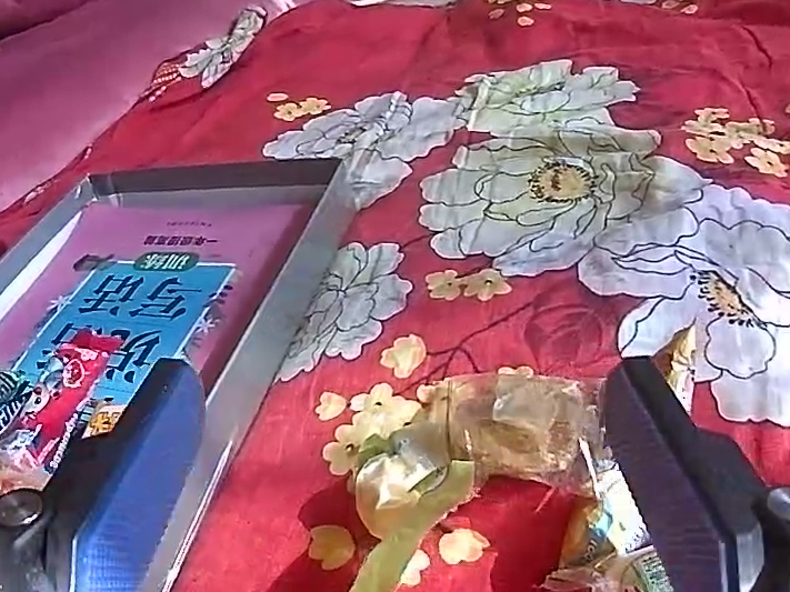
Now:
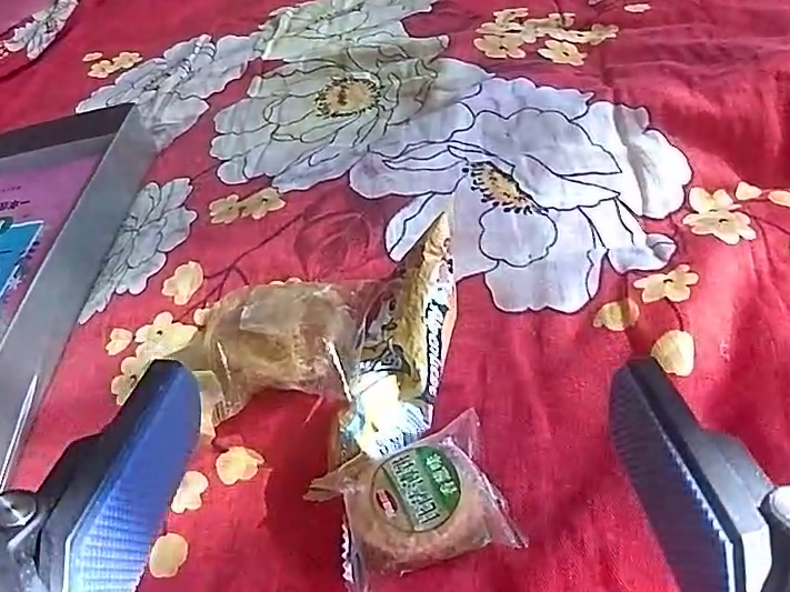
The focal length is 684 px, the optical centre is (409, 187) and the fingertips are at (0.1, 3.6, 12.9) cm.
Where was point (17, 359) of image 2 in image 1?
[220, 410]
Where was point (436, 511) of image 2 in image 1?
out of view
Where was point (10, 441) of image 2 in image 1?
[206, 492]
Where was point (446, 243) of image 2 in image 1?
[692, 354]
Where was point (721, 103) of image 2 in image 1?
out of view
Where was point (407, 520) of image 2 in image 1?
out of view
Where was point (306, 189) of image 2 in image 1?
[532, 276]
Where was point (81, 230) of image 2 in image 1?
[287, 283]
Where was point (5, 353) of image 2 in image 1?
[212, 404]
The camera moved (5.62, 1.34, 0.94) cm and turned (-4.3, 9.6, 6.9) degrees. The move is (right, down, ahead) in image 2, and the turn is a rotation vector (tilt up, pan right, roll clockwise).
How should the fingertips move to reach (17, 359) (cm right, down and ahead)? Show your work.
In image 1: (220, 410)
Lens distortion: too large to triangulate
Estimated depth ≈ 25.5 cm
Right of the camera ≈ -17.0 cm
Down from the camera ≈ 7.5 cm
Offset = (right, down, depth) - fingertips = (-17.0, 7.5, 25.5) - (0.1, 3.6, 12.9) = (-17.1, 3.9, 12.6) cm
Between the fingers? no
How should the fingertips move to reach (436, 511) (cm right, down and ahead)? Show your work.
In image 1: out of view, so can't triangulate
Estimated depth ≈ 17.1 cm
Right of the camera ≈ 0.7 cm
Down from the camera ≈ 8.8 cm
Offset = (right, down, depth) - fingertips = (0.7, 8.8, 17.1) - (0.1, 3.6, 12.9) = (0.6, 5.2, 4.2) cm
Between the fingers? no
